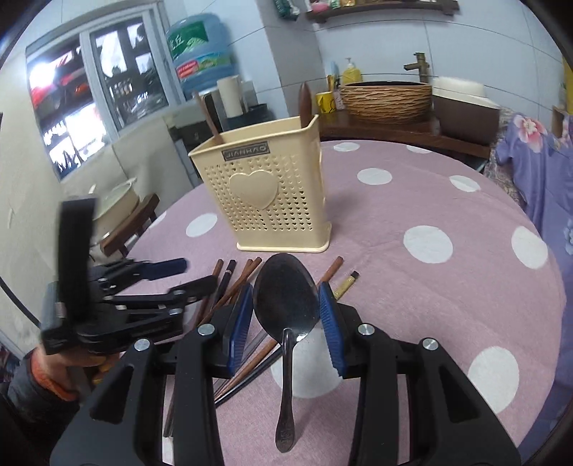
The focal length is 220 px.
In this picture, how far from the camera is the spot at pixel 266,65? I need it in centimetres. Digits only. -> 74.7
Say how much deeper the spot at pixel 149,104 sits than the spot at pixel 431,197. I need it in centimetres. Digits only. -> 54.6
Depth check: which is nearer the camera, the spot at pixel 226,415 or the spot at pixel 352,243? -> spot at pixel 226,415
